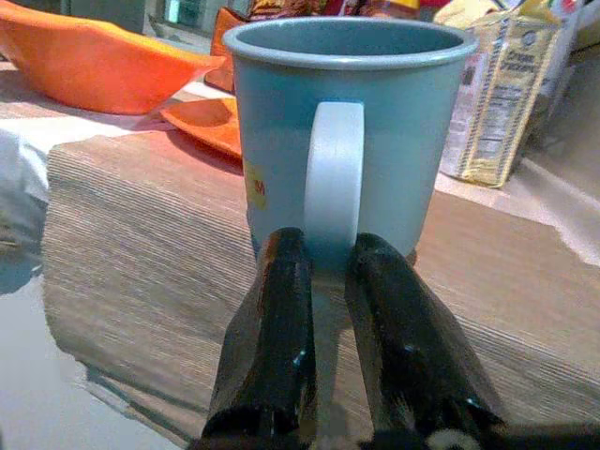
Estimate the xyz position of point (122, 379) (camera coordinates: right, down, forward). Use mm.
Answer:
(-116, 102, 244)

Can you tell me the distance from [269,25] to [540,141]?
1.770 ft

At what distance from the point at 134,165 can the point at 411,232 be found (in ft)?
0.508

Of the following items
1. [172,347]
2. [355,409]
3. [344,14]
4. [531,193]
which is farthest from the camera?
[344,14]

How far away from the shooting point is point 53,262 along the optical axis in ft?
0.720

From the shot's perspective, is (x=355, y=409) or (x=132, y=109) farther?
(x=132, y=109)

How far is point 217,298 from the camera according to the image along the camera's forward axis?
19.5 centimetres

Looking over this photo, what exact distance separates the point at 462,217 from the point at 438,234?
6.5 cm

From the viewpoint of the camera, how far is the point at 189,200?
0.626 ft

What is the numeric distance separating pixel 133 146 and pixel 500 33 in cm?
37.9

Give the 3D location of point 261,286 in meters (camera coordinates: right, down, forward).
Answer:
(-0.008, 0.013, 0.077)

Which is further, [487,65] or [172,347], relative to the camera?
[487,65]

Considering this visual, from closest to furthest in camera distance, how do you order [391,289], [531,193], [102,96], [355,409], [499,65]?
1. [391,289]
2. [355,409]
3. [102,96]
4. [499,65]
5. [531,193]

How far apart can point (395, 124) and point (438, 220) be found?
175 millimetres

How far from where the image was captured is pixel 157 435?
0.286 meters

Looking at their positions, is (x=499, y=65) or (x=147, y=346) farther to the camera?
(x=499, y=65)

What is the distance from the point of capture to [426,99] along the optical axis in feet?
0.364

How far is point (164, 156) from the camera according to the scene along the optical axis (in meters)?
0.240

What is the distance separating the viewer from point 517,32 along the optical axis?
0.391m

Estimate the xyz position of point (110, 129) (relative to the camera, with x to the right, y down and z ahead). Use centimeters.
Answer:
(-13.5, -6.5, 26.6)

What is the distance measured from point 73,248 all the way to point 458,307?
0.205m

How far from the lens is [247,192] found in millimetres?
151

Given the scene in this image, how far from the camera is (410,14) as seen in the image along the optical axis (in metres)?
0.420
